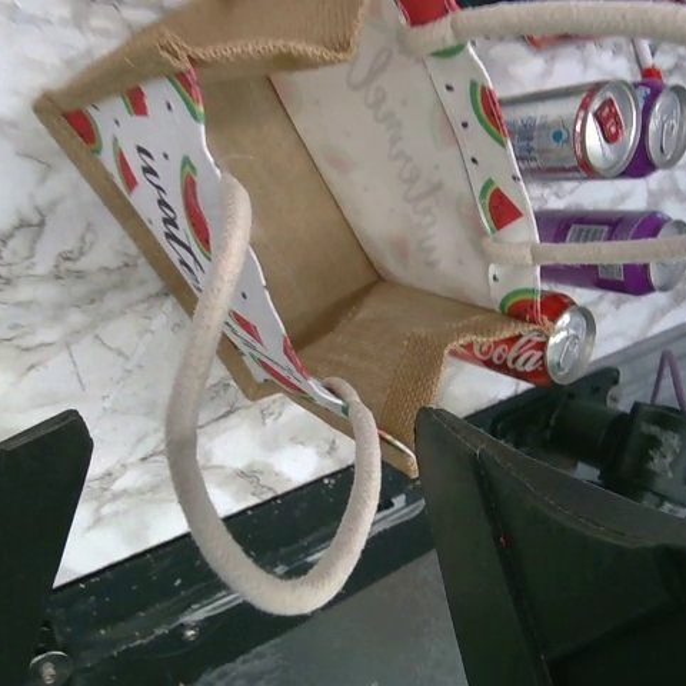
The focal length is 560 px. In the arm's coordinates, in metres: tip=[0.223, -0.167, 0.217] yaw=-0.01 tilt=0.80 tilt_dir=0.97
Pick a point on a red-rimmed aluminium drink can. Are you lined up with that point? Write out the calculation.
Red-rimmed aluminium drink can: pixel (576, 132)
Spot straight below the gripper: (85, 309)
Gap right in the image: about 0.240 m
Gap up in the image: about 0.097 m
Image right, in the arm's axes = (cos(yaw), sin(yaw)) = (cos(-0.01), sin(-0.01)) = (1.000, -0.010)
Image up, in the arm's axes = (-sin(yaw), cos(yaw)) = (0.010, 1.000)
Move = gap right * image right + gap up * image up = 0.240 * (1.000, -0.010) + 0.097 * (0.010, 1.000) = (0.241, 0.095) m
Target = tip + move = (0.223, -0.167) + (0.241, 0.095) = (0.464, -0.072) m
Distance to move = sqrt(0.241^2 + 0.095^2) = 0.259 m
Lined up (within 0.02 m)? 0.259 >= 0.02, so no
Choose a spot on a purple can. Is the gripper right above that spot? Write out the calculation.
Purple can: pixel (665, 106)
Spot straight below the gripper: (85, 309)
Gap right in the image: about 0.354 m
Gap up in the image: about 0.124 m
Image right, in the arm's axes = (cos(yaw), sin(yaw)) = (cos(-0.01), sin(-0.01)) = (1.000, -0.010)
Image up, in the arm's axes = (-sin(yaw), cos(yaw)) = (0.010, 1.000)
Move = gap right * image right + gap up * image up = 0.354 * (1.000, -0.010) + 0.124 * (0.010, 1.000) = (0.355, 0.120) m
Target = tip + move = (0.223, -0.167) + (0.355, 0.120) = (0.578, -0.047) m
Distance to move = sqrt(0.355^2 + 0.120^2) = 0.375 m
Lined up (within 0.02 m)? 0.375 >= 0.02, so no
